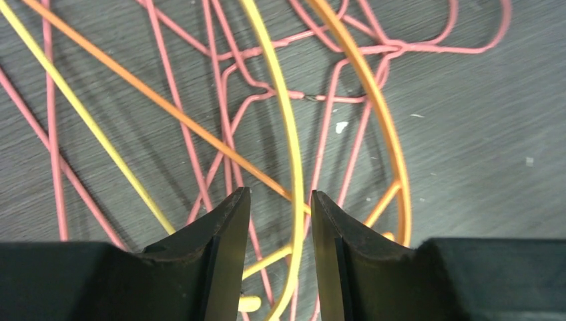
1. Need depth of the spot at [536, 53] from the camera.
24.2 cm
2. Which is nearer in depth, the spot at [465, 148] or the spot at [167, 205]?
the spot at [167, 205]
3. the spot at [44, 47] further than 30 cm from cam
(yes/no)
no
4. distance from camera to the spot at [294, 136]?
20.0 cm
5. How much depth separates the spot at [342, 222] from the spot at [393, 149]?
12.8 cm
